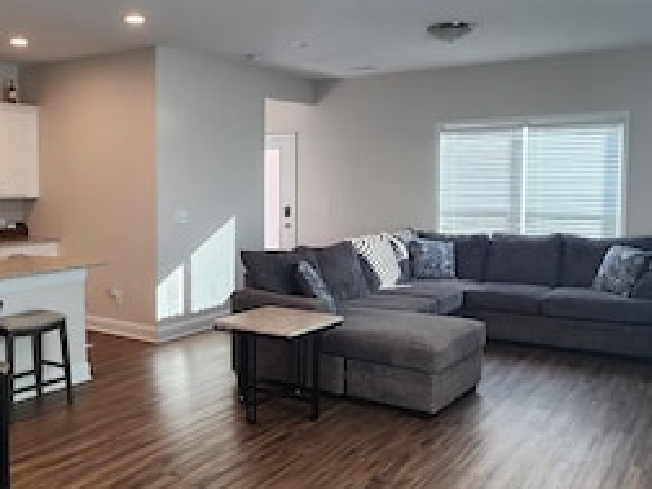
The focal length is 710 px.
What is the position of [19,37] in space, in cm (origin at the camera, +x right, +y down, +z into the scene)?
(-244, -164, 537)

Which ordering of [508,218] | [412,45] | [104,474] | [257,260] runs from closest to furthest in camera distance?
[104,474]
[257,260]
[412,45]
[508,218]

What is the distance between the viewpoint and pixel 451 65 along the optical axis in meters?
7.23

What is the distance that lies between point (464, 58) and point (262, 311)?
11.5 feet

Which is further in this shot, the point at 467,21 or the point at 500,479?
the point at 467,21

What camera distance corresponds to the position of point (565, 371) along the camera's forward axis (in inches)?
216

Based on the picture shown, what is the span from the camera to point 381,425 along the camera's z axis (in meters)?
4.18

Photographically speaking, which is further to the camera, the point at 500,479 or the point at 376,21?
the point at 376,21

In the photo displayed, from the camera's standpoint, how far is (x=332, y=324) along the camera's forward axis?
4370 millimetres

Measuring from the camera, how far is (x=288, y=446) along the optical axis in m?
3.82

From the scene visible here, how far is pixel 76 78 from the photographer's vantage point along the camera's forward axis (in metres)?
6.33

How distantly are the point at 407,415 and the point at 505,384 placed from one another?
1.05 metres

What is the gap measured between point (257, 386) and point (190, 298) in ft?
7.00

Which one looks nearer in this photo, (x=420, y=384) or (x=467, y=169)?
(x=420, y=384)

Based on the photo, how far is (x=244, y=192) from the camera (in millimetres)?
6962

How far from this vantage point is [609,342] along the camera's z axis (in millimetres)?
5802

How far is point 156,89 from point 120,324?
6.96 feet

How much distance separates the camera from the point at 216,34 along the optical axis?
5.49m

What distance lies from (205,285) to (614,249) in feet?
11.7

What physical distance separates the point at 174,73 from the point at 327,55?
1412 millimetres

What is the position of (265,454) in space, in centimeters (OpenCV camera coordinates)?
(-33, 109, 370)

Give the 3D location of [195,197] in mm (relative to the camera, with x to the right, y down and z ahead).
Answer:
(-1208, -424, 6355)

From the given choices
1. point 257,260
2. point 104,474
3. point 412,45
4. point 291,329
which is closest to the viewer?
point 104,474
